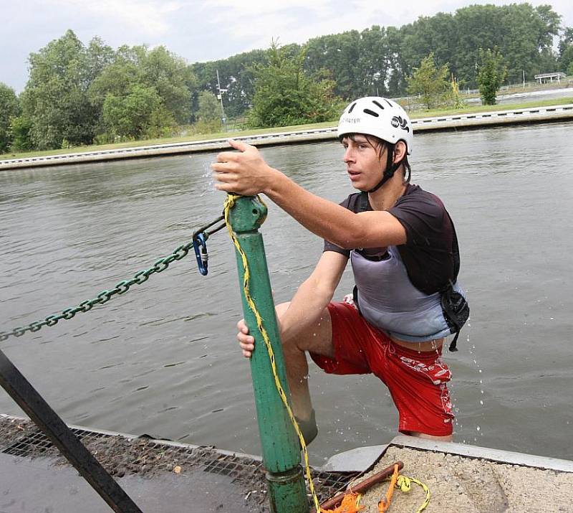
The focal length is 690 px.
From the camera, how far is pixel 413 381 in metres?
3.51

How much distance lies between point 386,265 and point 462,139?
2027 cm

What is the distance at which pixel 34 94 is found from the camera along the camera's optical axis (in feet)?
214

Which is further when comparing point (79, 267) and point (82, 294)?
point (79, 267)

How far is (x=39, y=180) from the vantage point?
29016mm

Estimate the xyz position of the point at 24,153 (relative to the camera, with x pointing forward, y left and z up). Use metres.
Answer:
(61.59, 23.51, 9.26)

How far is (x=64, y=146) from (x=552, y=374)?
206ft

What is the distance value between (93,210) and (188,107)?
56.8 metres

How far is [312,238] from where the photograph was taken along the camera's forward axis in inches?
401

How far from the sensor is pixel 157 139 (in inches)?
1954

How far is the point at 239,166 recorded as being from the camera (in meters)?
2.49

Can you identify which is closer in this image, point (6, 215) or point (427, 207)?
point (427, 207)

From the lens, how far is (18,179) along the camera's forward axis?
31.2 metres

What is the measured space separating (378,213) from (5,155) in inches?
2531

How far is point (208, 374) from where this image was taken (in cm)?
575

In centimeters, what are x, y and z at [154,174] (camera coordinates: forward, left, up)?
(2448, 472, 292)

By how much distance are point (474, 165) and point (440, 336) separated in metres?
12.8

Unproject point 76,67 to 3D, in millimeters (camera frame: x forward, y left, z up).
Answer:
(67312, 20564, 18490)

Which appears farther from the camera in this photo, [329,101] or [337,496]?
[329,101]

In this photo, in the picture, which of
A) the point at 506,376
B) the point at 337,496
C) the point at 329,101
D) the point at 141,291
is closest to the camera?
the point at 337,496

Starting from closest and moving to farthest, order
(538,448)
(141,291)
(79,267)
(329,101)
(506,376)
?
(538,448) < (506,376) < (141,291) < (79,267) < (329,101)

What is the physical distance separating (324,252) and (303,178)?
532 inches

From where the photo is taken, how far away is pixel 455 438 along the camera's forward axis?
447cm
